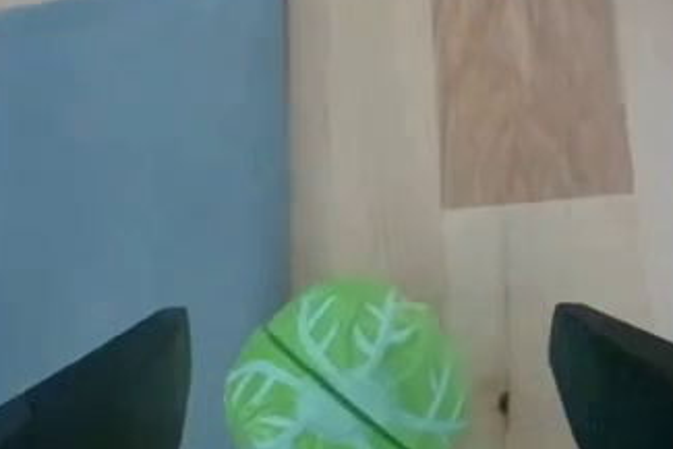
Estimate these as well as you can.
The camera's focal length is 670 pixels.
Input: Someone meant to say 'the left one' of the grey-blue slab located at (121, 193) and the light green toy cabbage located at (348, 396), as the camera sees them, but said 'the right one' by mistake. Which did they intend, the grey-blue slab located at (121, 193) or the light green toy cabbage located at (348, 396)?
Output: the grey-blue slab
Input: If the grey-blue slab located at (121, 193) rolls and bumps the light green toy cabbage located at (348, 396), does the light green toy cabbage located at (348, 396) get pushed left or right as the camera sees it?
Output: right
Input: Someone says the grey-blue slab located at (121, 193) is farther from the camera than the light green toy cabbage located at (348, 396). Are they right?
Output: yes
